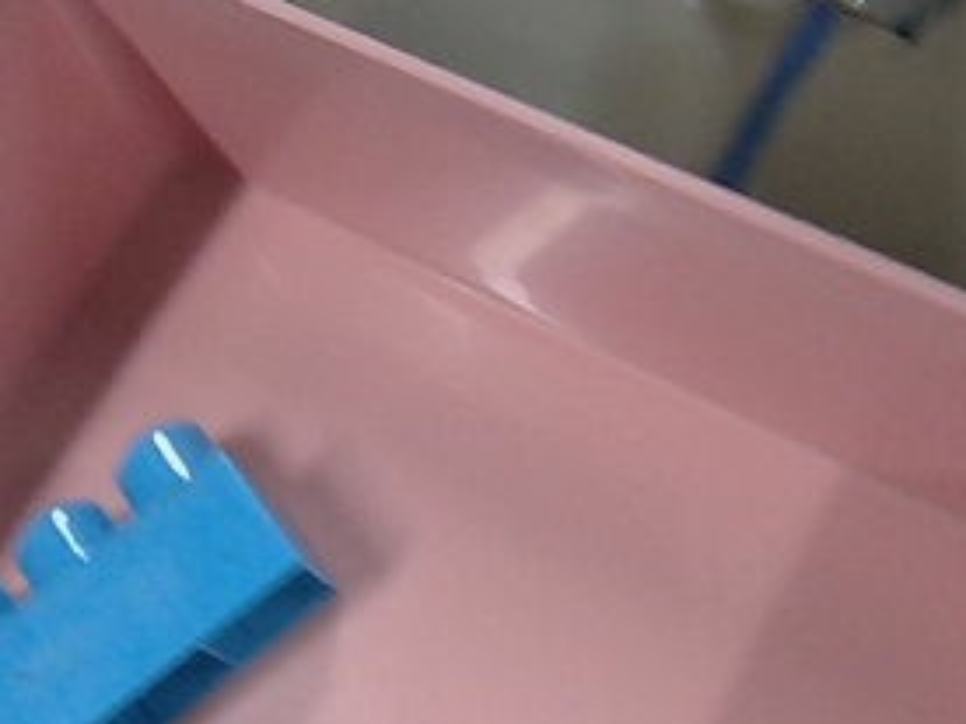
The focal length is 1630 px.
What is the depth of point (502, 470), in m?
0.414
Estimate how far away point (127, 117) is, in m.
0.437
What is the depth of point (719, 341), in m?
0.367
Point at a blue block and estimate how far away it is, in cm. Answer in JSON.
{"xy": [47, 687], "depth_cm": 38.6}
